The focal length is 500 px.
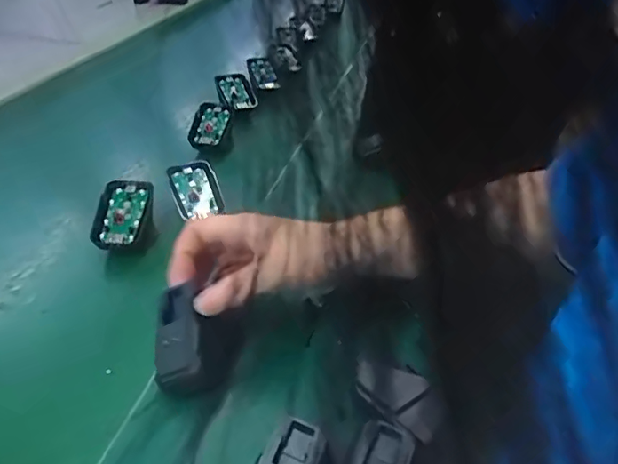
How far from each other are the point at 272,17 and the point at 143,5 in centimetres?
48.1

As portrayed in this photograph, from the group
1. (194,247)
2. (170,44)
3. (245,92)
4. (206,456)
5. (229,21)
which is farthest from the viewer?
(229,21)

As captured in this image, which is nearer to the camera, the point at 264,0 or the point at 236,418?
the point at 236,418

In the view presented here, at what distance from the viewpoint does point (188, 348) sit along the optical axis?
0.311 meters

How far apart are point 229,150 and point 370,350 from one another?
31.7cm

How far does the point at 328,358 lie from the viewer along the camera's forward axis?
0.377 meters

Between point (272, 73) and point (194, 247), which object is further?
point (272, 73)

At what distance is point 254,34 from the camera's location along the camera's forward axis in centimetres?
136.3

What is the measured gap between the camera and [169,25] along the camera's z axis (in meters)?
1.010

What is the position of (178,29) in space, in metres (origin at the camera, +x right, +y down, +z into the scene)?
(-0.266, -0.414, 1.029)

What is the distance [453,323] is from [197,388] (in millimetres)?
197

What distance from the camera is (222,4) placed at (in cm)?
118.0

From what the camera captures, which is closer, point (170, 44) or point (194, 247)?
point (194, 247)

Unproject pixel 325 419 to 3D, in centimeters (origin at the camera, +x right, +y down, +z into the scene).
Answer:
(1.1, 12.9, 34.8)

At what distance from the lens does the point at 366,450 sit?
285 millimetres

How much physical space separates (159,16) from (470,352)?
3.506 ft

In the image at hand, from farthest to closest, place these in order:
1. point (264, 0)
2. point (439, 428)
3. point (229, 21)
point (264, 0) > point (229, 21) > point (439, 428)

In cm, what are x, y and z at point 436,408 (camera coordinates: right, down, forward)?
(7.5, 10.3, 29.4)

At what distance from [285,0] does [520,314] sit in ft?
4.549

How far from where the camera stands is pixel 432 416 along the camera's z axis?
0.292 meters

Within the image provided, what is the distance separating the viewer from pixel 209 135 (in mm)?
580

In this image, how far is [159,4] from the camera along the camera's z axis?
1124mm
